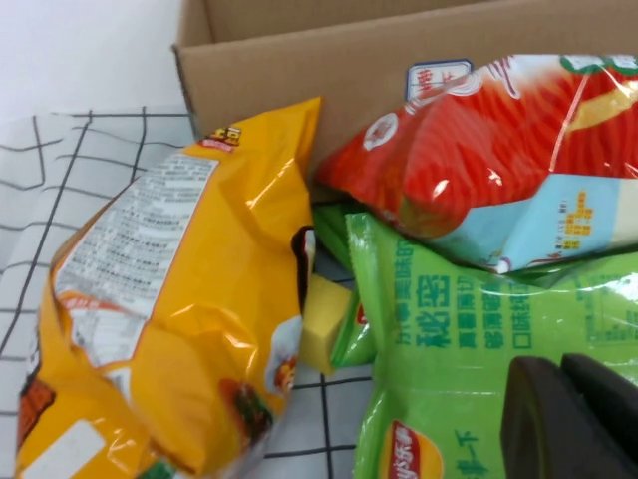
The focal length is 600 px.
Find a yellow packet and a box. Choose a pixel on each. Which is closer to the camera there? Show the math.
Yellow packet: at (162, 354), depth: about 22.3 cm
Box: at (251, 57), depth: about 32.3 cm
Comparison: 22.3 < 32.3
Answer: yellow packet
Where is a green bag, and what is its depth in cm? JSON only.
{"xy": [451, 324], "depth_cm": 24.2}
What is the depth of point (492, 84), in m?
0.248
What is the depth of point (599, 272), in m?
0.235
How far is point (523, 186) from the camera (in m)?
0.235
